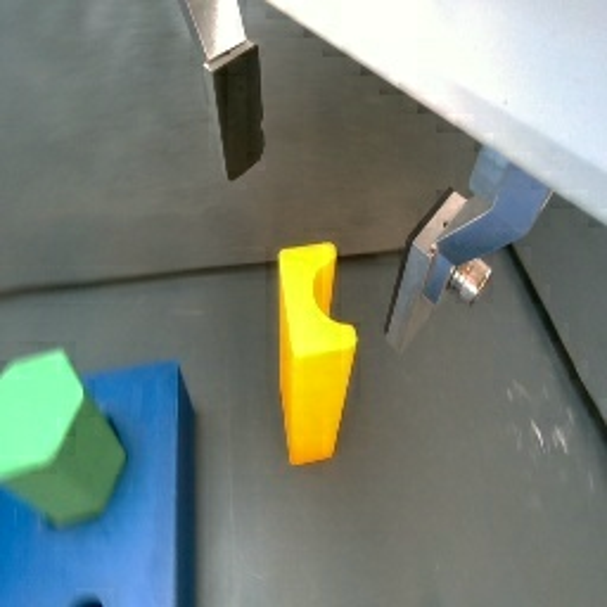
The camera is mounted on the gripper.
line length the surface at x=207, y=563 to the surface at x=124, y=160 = 8.8 inches.
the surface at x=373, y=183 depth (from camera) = 12.0 inches.
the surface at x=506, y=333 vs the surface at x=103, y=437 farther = The surface at x=506, y=333.
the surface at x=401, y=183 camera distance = 12.1 inches.
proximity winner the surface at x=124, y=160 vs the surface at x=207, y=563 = The surface at x=207, y=563.
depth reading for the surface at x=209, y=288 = 11.9 inches.
